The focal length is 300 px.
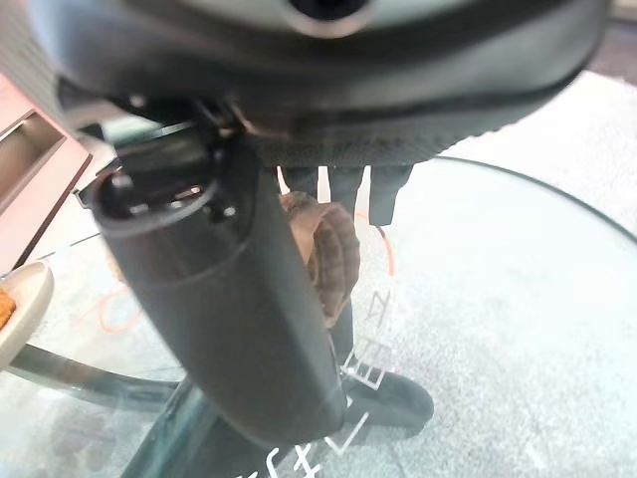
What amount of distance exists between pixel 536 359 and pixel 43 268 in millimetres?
719

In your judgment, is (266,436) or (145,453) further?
(145,453)

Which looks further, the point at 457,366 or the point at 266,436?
the point at 457,366

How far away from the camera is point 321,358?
0.073 metres

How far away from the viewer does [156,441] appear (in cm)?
17.9

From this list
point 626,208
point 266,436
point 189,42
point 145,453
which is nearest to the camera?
point 189,42

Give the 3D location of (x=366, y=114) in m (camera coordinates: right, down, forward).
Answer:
(0.009, -0.024, 0.051)

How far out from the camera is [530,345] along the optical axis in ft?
1.478

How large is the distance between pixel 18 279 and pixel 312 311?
1.926 ft

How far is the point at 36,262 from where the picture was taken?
44.2 centimetres

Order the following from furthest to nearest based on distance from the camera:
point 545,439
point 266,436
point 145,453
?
point 545,439
point 145,453
point 266,436

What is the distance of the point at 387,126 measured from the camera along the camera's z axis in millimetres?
54

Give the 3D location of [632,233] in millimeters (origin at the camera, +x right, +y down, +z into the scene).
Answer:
(498, -31, 465)

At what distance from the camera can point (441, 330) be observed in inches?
20.26

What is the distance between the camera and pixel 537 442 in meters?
0.392

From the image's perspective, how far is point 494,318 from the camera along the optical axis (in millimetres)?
491

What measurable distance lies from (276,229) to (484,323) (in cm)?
53.3

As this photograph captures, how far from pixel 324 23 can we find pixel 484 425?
0.528m

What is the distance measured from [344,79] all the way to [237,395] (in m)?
0.065

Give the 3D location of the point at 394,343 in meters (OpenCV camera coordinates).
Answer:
(0.139, 0.162, 0.536)

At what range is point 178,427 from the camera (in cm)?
18.2

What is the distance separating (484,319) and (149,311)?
0.547 metres

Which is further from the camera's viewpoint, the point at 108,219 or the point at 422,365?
the point at 422,365
